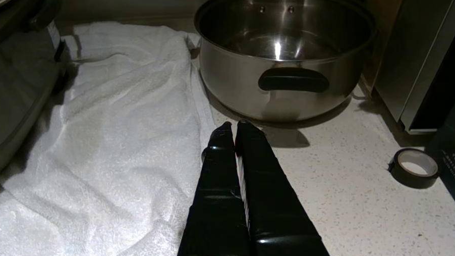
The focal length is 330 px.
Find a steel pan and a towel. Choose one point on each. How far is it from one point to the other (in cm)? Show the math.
Steel pan: at (284, 46), depth ≈ 55.7 cm
Towel: at (110, 130), depth ≈ 46.0 cm
Offset across the image ≈ 30.4 cm
Depth offset = 55.7 - 46.0 = 9.7 cm
Total distance = √(offset across the image² + depth offset²) = √(30.4² + 9.7²) = 31.9 cm
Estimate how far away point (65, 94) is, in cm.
51.1
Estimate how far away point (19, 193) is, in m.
0.378
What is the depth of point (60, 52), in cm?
50.4
